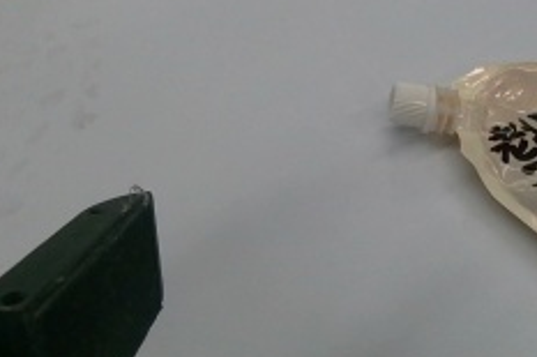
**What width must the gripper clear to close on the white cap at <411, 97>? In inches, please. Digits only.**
0.7

